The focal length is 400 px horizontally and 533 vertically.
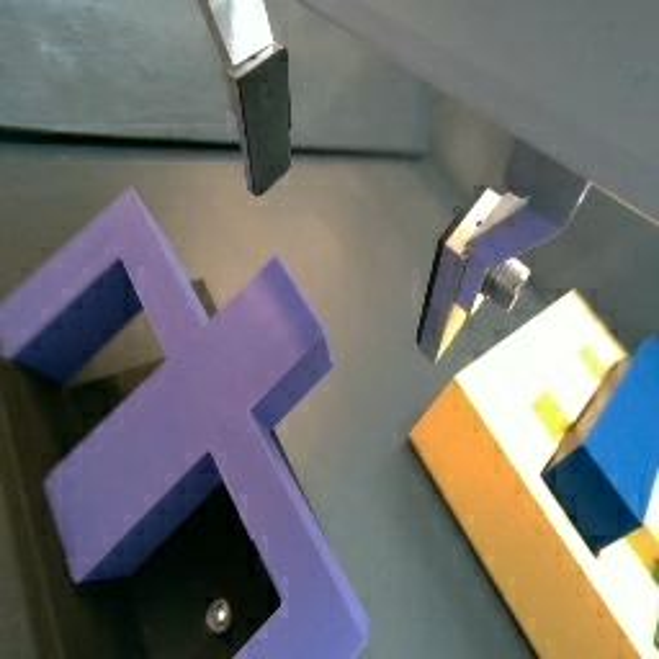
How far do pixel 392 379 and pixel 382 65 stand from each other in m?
0.313

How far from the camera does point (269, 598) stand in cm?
17.3

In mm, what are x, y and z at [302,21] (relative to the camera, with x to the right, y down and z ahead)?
(-19, -223, 386)

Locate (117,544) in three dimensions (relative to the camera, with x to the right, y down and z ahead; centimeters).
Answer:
(-6.6, 5.2, 12.8)

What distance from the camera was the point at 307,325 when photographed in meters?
0.139

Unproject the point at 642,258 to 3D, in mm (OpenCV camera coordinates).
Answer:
(327, -54, 407)

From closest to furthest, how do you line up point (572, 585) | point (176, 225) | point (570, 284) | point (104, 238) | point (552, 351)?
point (104, 238) < point (572, 585) < point (176, 225) < point (552, 351) < point (570, 284)

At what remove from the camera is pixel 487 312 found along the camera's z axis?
41.1 centimetres

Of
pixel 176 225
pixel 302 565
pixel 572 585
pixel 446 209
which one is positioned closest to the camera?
pixel 302 565

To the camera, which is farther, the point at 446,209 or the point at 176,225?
the point at 446,209

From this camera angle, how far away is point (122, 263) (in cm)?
16.1

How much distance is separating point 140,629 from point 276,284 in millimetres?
108

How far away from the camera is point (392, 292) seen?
349 mm

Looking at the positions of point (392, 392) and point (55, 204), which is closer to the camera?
point (55, 204)

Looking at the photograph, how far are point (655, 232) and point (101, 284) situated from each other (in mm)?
489

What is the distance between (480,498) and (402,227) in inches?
9.54

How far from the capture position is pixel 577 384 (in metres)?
0.297

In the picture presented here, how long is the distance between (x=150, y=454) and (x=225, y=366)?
33mm

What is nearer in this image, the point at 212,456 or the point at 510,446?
the point at 212,456

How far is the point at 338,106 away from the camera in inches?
16.72

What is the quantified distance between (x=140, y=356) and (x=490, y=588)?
22.3cm

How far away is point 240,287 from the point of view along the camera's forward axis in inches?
10.66

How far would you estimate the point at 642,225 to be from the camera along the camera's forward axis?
40.5cm
